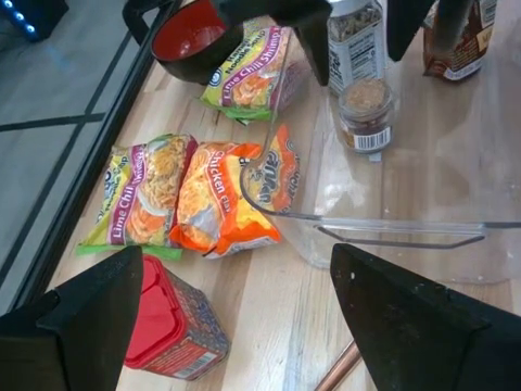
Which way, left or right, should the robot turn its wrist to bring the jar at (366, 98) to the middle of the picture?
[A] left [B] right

B

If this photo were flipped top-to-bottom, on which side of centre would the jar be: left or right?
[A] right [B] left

A

